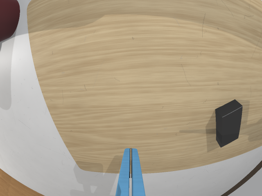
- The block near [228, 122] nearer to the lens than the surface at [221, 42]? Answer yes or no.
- No
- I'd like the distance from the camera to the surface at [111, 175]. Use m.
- Approx. 0.236 metres
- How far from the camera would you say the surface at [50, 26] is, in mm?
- Approx. 106 millimetres
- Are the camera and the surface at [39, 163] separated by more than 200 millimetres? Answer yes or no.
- Yes
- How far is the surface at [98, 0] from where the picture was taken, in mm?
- Approx. 95 millimetres
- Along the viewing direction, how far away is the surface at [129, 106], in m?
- Approx. 0.149 metres
